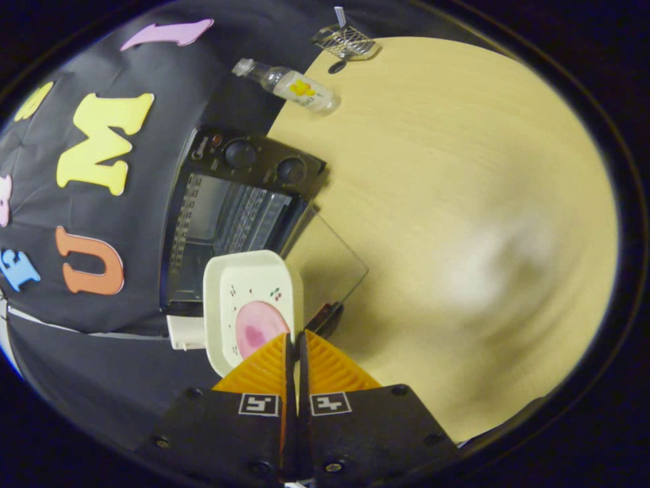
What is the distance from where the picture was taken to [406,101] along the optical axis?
0.708ft

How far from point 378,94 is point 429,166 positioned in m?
0.170

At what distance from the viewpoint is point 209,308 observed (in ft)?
0.710

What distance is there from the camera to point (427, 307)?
18.9 centimetres

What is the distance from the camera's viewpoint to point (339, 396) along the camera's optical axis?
64 mm

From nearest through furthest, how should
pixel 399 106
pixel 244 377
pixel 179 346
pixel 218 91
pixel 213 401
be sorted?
pixel 213 401 < pixel 244 377 < pixel 399 106 < pixel 218 91 < pixel 179 346

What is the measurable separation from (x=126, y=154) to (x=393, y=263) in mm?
701

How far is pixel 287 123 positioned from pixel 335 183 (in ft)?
0.892

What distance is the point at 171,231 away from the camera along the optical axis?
23.7 centimetres

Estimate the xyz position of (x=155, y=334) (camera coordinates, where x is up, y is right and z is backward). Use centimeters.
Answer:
(-48.6, -77.2, -69.9)

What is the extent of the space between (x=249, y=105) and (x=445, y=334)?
736mm

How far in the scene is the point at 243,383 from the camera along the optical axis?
75 millimetres

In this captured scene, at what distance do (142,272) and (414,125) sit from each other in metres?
0.884

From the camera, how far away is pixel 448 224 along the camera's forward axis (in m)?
0.185

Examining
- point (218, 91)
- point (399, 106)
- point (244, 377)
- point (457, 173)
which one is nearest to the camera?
point (244, 377)

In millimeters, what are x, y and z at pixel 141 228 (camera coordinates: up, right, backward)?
(61, -571, -502)

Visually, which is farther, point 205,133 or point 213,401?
point 205,133

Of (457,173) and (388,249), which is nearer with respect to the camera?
(457,173)

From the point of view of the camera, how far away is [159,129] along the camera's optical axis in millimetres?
387

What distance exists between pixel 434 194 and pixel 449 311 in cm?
12.8

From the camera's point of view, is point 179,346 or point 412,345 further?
point 179,346

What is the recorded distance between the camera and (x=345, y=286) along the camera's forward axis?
0.264 meters

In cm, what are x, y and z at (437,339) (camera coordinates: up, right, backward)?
(-10.3, 11.4, -17.3)
